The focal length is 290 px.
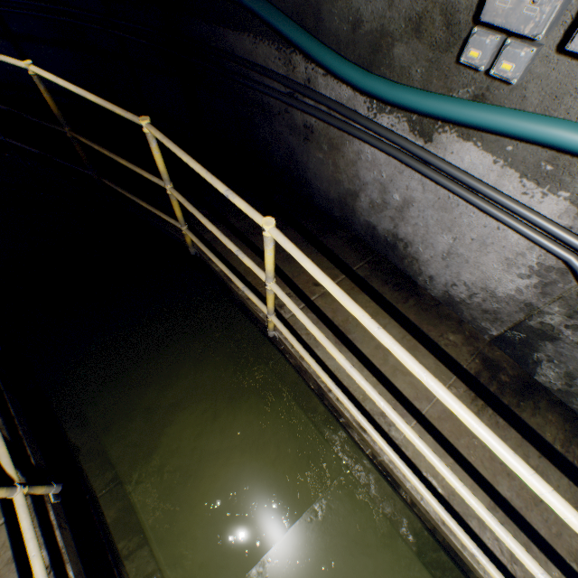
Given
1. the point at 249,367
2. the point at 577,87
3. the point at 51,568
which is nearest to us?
the point at 577,87

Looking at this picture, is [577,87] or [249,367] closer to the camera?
[577,87]

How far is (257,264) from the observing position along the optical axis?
2.85m

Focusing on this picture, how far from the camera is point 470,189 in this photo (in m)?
1.95

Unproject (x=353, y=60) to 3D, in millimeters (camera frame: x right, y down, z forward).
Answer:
(457, -1620, 2045)

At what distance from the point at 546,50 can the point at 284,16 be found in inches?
66.3

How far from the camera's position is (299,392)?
9.98ft

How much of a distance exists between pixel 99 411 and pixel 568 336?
409cm

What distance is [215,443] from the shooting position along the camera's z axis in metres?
2.87

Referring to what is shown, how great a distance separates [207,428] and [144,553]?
993 mm

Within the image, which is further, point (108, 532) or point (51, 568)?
point (108, 532)

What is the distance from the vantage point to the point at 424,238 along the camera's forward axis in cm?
246

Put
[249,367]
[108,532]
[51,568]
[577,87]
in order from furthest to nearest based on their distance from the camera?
[249,367] → [108,532] → [51,568] → [577,87]

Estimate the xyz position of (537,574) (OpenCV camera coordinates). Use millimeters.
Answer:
(997, 1146, 1158)

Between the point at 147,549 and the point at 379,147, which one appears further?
the point at 147,549

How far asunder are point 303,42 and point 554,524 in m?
3.64

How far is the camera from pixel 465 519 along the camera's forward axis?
6.00 ft

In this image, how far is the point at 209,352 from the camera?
3367 mm

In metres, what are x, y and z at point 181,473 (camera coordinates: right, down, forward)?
(-1.02, 1.74, 2.72)

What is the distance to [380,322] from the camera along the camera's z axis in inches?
101

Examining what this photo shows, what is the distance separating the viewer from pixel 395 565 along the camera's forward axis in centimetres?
244

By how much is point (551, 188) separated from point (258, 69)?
7.96 feet

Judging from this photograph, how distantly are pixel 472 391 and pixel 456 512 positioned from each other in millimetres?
838
